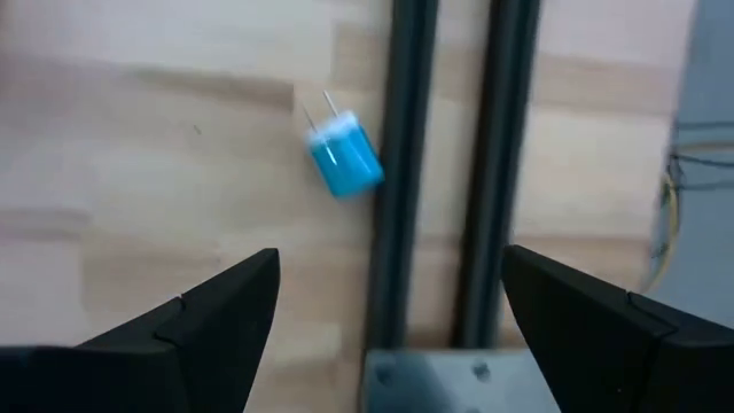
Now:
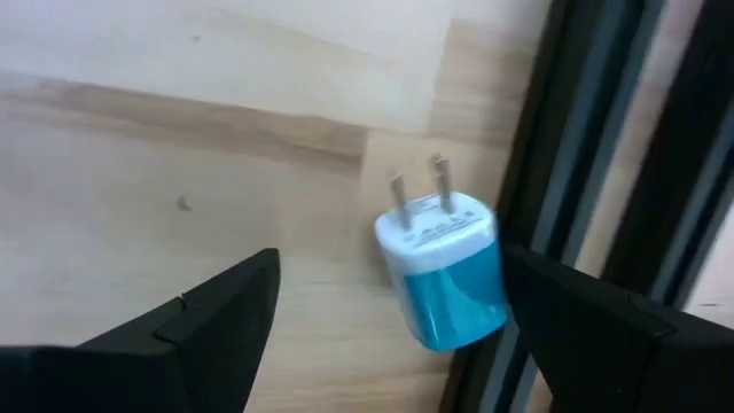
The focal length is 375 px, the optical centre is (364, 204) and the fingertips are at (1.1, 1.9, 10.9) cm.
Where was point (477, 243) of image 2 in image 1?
[348, 129]
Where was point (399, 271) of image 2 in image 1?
[310, 151]
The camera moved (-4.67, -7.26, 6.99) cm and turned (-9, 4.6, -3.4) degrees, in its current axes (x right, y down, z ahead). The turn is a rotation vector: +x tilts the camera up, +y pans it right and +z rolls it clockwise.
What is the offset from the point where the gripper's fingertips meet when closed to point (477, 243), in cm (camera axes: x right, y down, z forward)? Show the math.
Match in image 1: (348, 129)
Lens distortion: small
Without the rotation = (348, 129) rotated by (9, -4.6, 3.4) degrees = (323, 63)
Parallax in y = 63 − 243 = -180 px
Pixels from centre = 63 − 204 = -141 px
Depth = (focal length × move down − pixels from centre × move ahead) ÷ parallax = (375 × (-7.26) − (-141) × 6.99) ÷ (-180) = (-2722.5 − (-985.59)) ÷ (-180) = -1736.91 ÷ (-180) = 9.6 cm
Right of the camera = (x − centre x) × depth ÷ focal length = (477 − 364) × 9.6 ÷ 375 = 2.9 cm
Down from the camera = (y − centre y) × depth ÷ focal length = (243 − 204) × 9.6 ÷ 375 = 1.0 cm
Offset = (right, down, depth) − fingertips = (2.9, 1.0, 9.6) − (1.1, 1.9, 10.9) = (1.8, -0.9, -1.3) cm
Between the fingers? maybe
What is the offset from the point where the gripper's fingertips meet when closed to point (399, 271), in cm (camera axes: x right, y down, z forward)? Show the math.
Match in image 1: (310, 151)
Lens distortion: small
Without the rotation = (310, 151) rotated by (9, -4.6, 3.4) degrees = (281, 83)
Parallax in y = 83 − 271 = -188 px
Pixels from centre = 83 − 204 = -121 px
Depth = (focal length × move down − pixels from centre × move ahead) ÷ parallax = (375 × (-7.26) − (-121) × 6.99) ÷ (-188) = (-2722.5 − (-845.79)) ÷ (-188) = -1876.71 ÷ (-188) = 10.0 cm
Right of the camera = (x − centre x) × depth ÷ focal length = (399 − 364) × 10.0 ÷ 375 = 0.9 cm
Down from the camera = (y − centre y) × depth ÷ focal length = (271 − 204) × 10.0 ÷ 375 = 1.8 cm
Offset = (right, down, depth) − fingertips = (0.9, 1.8, 10.0) − (1.1, 1.9, 10.9) = (-0.2, -0.1, -0.9) cm
Between the fingers? yes
